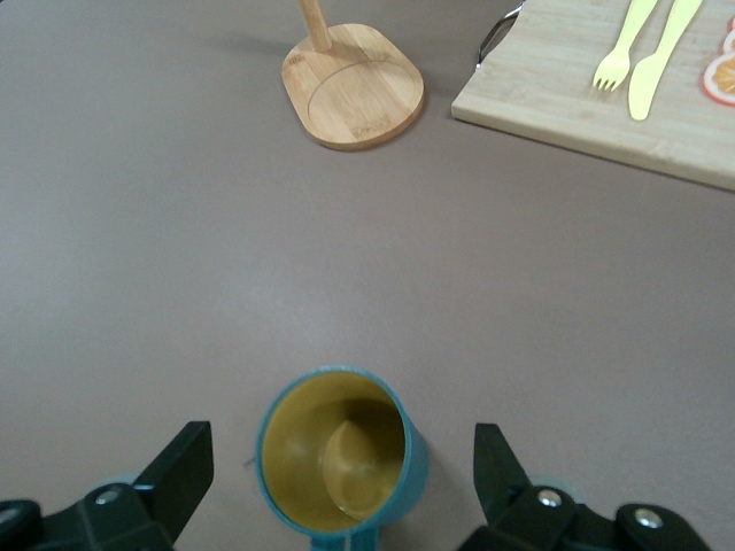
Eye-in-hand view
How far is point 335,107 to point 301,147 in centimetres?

5.8 centimetres

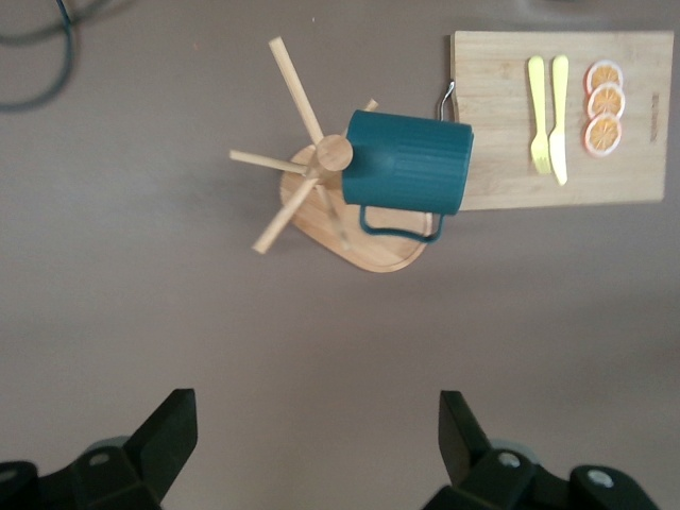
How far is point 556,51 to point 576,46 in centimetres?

3.2 centimetres

